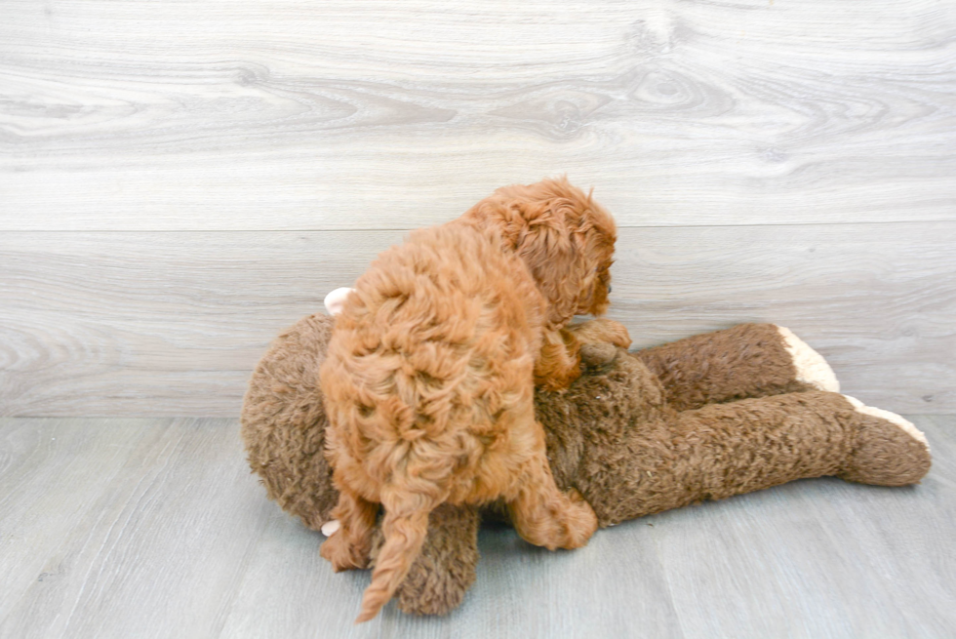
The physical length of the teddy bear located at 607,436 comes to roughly 62 centimetres.
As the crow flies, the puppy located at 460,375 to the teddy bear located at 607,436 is 21 centimetres.
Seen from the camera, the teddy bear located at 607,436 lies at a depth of 73 centimetres.
